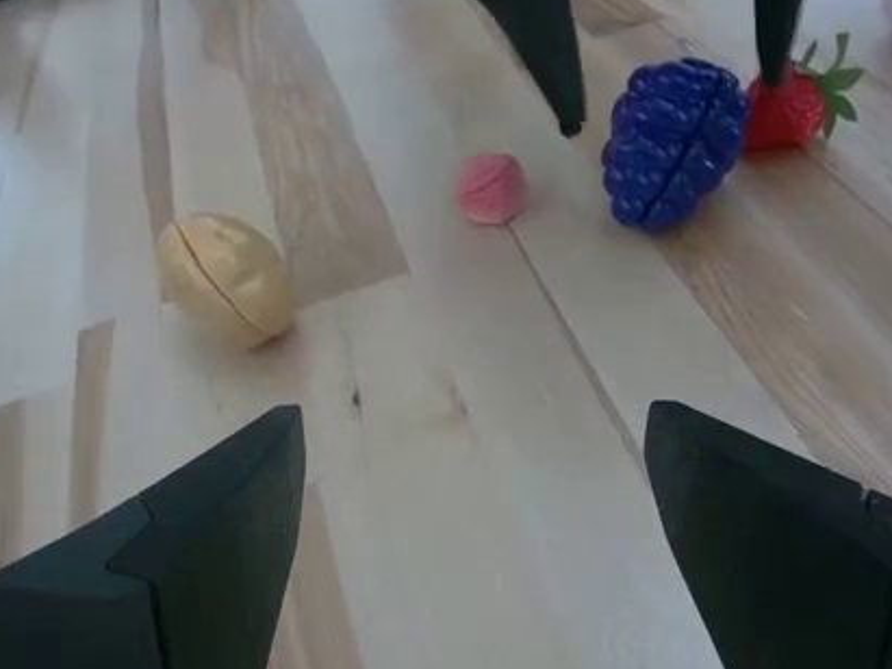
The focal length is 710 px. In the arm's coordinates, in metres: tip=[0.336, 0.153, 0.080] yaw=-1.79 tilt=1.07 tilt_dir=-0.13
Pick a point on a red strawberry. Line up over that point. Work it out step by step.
Red strawberry: at (793, 105)
Where the gripper would land: (507, 624)
Error right in the image ≈ 0.125 m
Error up in the image ≈ 0.176 m
Image right, in the arm's axes = (cos(yaw), sin(yaw)) = (cos(-1.79), sin(-1.79)) = (-0.217, -0.976)
Image up, in the arm's axes = (-sin(yaw), cos(yaw)) = (0.976, -0.217)
Move = error right * image right + error up * image up = 0.125 * (-0.217, -0.976) + 0.176 * (0.976, -0.217) = (0.145, -0.160) m
Target = tip + move = (0.336, 0.153) + (0.145, -0.160) = (0.481, -0.007) m
Distance to move = sqrt(0.145^2 + (-0.160)^2) = 0.216 m
Lined up already (within 0.02 m)? 0.216 >= 0.02, so no
